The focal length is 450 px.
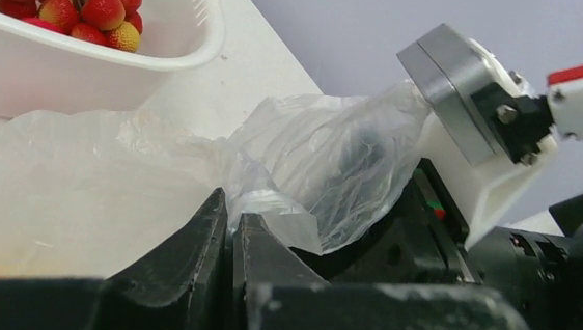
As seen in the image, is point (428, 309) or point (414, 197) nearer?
point (428, 309)

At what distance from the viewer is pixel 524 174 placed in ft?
0.540

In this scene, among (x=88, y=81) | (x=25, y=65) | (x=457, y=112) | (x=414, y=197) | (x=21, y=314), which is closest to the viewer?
(x=21, y=314)

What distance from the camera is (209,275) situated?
84 millimetres

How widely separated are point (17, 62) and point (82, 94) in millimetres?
64

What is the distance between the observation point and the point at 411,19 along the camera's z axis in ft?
2.394

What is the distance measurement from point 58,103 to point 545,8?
2.105 ft

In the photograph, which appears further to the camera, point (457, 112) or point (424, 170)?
point (424, 170)

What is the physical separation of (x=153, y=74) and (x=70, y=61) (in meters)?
0.067

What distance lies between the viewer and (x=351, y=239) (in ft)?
0.616

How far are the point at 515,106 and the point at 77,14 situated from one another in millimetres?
405

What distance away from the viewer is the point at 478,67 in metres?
0.151

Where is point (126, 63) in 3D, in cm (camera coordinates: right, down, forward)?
(-12.3, -7.5, 32.0)

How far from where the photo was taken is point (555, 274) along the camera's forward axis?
0.203 metres

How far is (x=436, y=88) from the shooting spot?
0.154 meters

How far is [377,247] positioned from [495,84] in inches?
2.81

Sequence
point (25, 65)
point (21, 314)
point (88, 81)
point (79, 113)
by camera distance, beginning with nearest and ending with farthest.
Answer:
point (21, 314)
point (25, 65)
point (88, 81)
point (79, 113)

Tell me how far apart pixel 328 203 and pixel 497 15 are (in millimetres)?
608

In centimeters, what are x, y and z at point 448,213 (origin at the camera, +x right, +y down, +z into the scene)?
(6.0, 1.8, 18.0)

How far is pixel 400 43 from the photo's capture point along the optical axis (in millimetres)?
751

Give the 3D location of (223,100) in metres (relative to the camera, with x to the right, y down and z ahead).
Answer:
(-0.094, -0.089, 0.606)

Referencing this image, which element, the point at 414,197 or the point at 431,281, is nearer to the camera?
the point at 431,281

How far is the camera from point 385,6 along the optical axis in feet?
2.431
